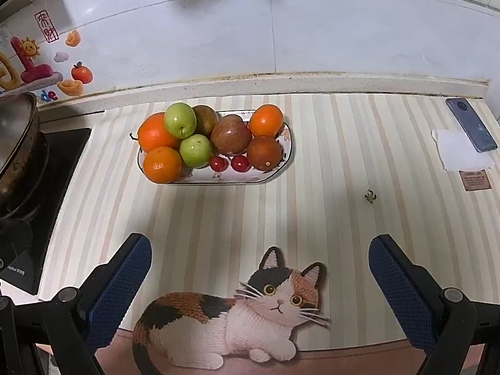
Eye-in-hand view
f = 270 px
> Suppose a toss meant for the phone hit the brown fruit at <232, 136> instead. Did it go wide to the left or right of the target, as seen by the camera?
Left.
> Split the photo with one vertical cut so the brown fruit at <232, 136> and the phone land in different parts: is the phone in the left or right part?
Right.
